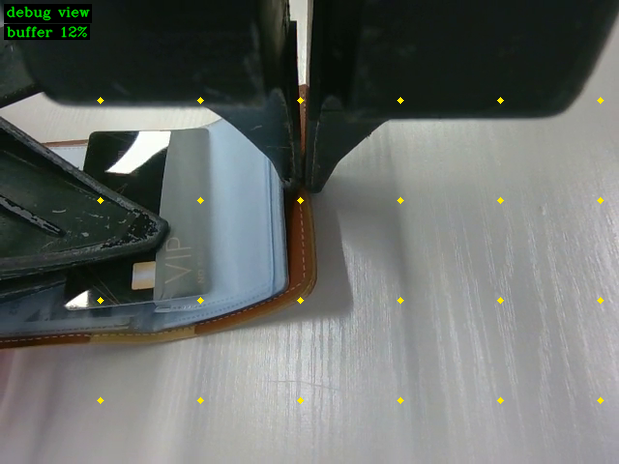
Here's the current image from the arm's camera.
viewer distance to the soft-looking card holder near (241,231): 13.9 centimetres
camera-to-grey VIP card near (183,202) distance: 15.5 centimetres
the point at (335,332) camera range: 12.1 centimetres
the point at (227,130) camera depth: 16.3 centimetres
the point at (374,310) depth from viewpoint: 11.9 centimetres
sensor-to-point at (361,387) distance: 11.1 centimetres
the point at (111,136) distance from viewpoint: 17.1 centimetres
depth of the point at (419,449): 9.9 centimetres
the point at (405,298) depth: 11.7 centimetres
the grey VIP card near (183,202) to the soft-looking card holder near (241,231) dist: 3.4 centimetres
